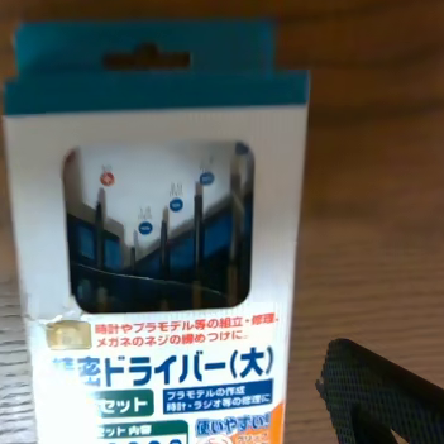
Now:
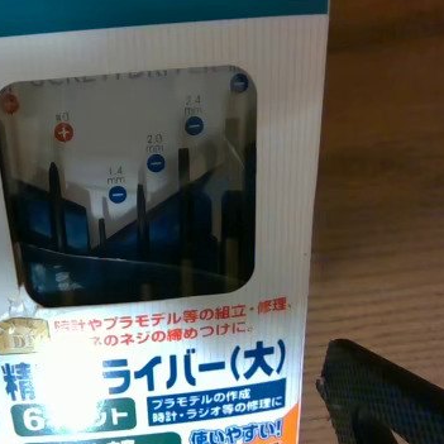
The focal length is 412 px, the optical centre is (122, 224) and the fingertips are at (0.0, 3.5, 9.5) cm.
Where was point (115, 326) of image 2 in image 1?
[142, 330]
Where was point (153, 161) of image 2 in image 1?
[174, 203]
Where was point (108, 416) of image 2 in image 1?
[131, 404]
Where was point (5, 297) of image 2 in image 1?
[59, 304]
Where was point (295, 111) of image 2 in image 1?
[283, 172]
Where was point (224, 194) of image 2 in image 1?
[229, 231]
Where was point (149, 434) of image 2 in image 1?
[163, 421]
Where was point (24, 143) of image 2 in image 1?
[76, 186]
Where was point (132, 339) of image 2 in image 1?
[154, 340]
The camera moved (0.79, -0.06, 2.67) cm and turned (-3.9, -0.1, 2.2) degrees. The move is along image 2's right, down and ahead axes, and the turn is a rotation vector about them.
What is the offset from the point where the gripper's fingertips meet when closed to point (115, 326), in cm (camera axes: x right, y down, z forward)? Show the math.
Same point in image 1: (142, 330)
Lens distortion: small
Without the rotation = (142, 330) rotated by (3.9, 0.1, -2.2) degrees = (146, 300)
Shift in x = 146 - 115 = 31 px
Pixels from centre = 146 - 122 = 24 px
Depth = (focal length × move right - pixels from centre × move ahead) / shift = (412 × 0.79 - 24 × 2.67) / 31 = (325.48 - 64.08) / 31 = 261.4 / 31 = 8.4 cm
Right of the camera = (x - centre x) × depth / focal length = (115 - 122) × 8.4 / 412 = -0.1 cm
Down from the camera = (y - centre y) × depth / focal length = (326 - 224) × 8.4 / 412 = 2.1 cm
Offset = (right, down, depth) - fingertips = (-0.1, 2.1, 8.4) - (0.0, 3.5, 9.5) = (-0.1, -1.4, -1.1) cm
If I closed now, would that point be between the fingertips? maybe
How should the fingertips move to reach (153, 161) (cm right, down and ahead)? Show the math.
Same point in image 1: (174, 203)
Lens distortion: small
Without the rotation = (174, 203) rotated by (3.9, 0.1, -2.2) degrees = (174, 173)
Shift in x = 174 - 153 = 21 px
Pixels from centre = 174 - 122 = 52 px
Depth = (focal length × move right - pixels from centre × move ahead) / shift = (412 × 0.79 - 52 × 2.67) / 21 = (325.48 - 138.84) / 21 = 186.64 / 21 = 8.9 cm
Right of the camera = (x - centre x) × depth / focal length = (153 - 122) × 8.9 / 412 = 0.7 cm
Down from the camera = (y - centre y) × depth / focal length = (161 - 224) × 8.9 / 412 = -1.4 cm
Offset = (right, down, depth) - fingertips = (0.7, -1.4, 8.9) - (0.0, 3.5, 9.5) = (0.7, -4.9, -0.6) cm
If I closed now, would that point be between the fingertips? no
